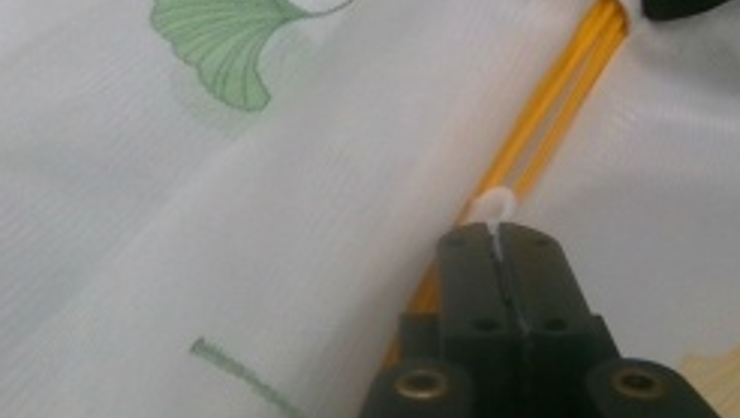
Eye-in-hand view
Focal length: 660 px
I want to know how far point (509, 356) is from the camera. [inches] Round it. Write numbers in words. -> three inches
Depth estimate for point (440, 374), please. [inches] Round it. Write numbers in words. -> three inches
